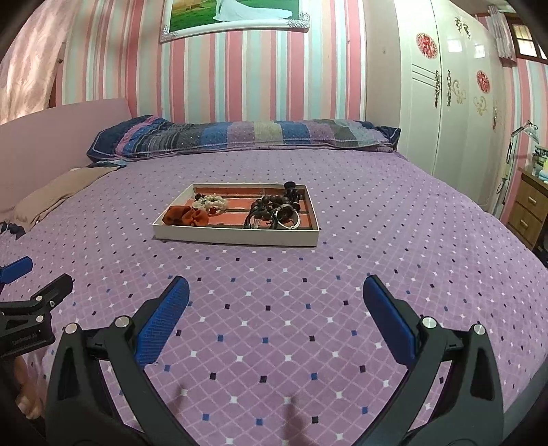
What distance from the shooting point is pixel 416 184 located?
27.33 inches

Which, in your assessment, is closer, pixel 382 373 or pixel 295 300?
pixel 382 373

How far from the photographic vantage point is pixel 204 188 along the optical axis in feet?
1.941

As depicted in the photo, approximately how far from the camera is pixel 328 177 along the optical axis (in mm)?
732

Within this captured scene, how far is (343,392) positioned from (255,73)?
1.975m

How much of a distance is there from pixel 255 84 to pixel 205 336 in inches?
73.33

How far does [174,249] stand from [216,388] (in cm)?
27.3

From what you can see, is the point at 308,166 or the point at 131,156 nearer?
the point at 308,166

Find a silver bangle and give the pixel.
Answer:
[289, 219]

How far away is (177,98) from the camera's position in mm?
1566

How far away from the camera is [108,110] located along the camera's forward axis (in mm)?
1234

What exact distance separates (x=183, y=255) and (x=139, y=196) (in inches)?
16.33

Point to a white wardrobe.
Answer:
[451, 102]

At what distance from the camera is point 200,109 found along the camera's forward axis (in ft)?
5.375

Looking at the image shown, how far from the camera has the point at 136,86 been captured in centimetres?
144.9

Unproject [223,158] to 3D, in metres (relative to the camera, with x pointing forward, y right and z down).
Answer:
(1.019, -0.250, -0.302)

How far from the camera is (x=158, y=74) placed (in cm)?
142.3

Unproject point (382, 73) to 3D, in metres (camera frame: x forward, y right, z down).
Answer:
(1.221, 0.858, -1.143)

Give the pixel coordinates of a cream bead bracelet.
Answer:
(210, 202)

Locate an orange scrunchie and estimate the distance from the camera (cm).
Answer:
(185,215), 38.2 cm

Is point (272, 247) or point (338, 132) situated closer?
point (272, 247)
